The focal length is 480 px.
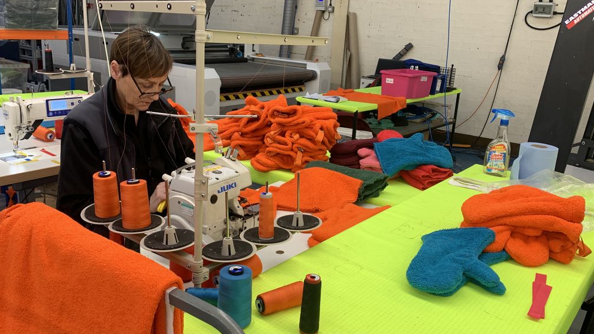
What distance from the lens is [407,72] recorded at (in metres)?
4.17

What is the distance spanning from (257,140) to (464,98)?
4072mm

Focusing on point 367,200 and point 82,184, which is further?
point 367,200

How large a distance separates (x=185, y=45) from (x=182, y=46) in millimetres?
29

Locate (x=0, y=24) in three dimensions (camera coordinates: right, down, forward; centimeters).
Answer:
(-192, -93, 309)

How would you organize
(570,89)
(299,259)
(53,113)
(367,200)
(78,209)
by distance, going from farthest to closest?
1. (570,89)
2. (53,113)
3. (367,200)
4. (78,209)
5. (299,259)

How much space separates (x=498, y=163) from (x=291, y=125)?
949mm

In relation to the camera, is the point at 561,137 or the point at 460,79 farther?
the point at 460,79

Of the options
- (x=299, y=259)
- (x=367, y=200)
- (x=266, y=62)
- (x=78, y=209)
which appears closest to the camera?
(x=299, y=259)

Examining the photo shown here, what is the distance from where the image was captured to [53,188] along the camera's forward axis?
3000 mm

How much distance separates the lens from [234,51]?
5.44 metres

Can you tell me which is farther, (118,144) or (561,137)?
(561,137)

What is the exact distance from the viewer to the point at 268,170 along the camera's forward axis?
2.24m

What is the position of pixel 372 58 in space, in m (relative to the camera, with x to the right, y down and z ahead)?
(0.99, -1.41, 6.23)

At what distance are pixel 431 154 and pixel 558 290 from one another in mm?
997

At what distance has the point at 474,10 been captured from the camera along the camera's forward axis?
541cm

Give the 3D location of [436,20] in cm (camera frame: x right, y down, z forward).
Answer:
(166, -175, 567)

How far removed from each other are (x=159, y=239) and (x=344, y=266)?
49 cm

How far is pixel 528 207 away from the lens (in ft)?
4.32

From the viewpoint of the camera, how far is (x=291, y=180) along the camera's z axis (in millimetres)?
1967

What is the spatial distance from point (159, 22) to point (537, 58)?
4032 millimetres

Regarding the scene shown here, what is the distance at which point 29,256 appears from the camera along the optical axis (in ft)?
3.07

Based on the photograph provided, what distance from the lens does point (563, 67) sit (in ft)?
9.63
